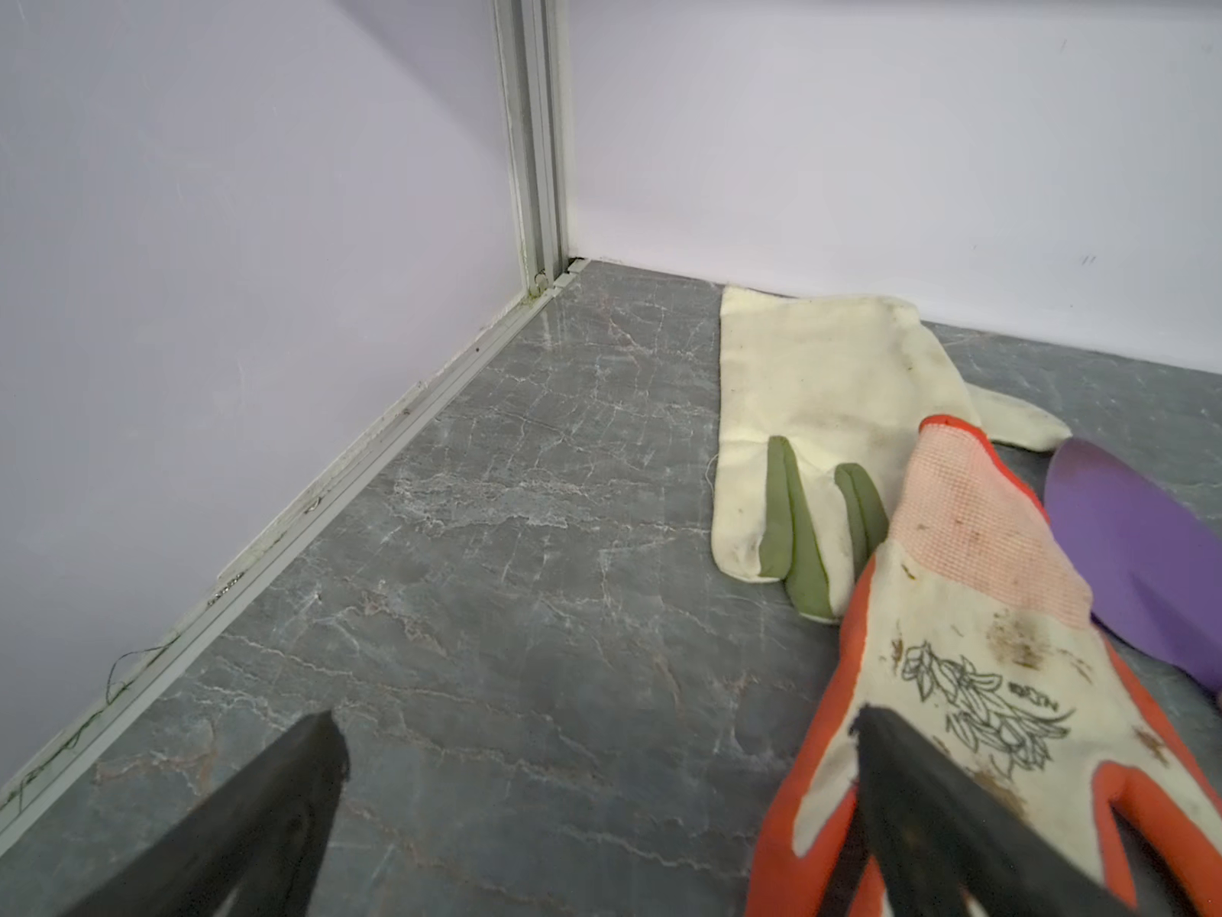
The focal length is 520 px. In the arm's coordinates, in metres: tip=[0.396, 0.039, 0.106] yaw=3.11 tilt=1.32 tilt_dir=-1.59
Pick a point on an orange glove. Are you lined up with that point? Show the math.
Orange glove: pixel (995, 659)
Spot straight below the gripper: (591, 886)
Error right in the picture ≈ 0.141 m
Error up in the picture ≈ 0.051 m
Picture right, in the arm's axes = (cos(yaw), sin(yaw)) = (cos(3.11), sin(3.11)) = (-1.000, 0.032)
Picture up, in the arm's axes = (-sin(yaw), cos(yaw)) = (-0.032, -1.000)
Move = error right × picture right + error up × picture up = 0.141 × (-1.000, 0.032) + 0.051 × (-0.032, -1.000) = (-0.143, -0.046) m
Target = tip + move = (0.396, 0.039) + (-0.143, -0.046) = (0.253, -0.007) m
Length of the move = √((-0.143)² + (-0.046)²) = 0.150 m
Lined up (within 0.02 m)? 0.150 ≥ 0.02, so no
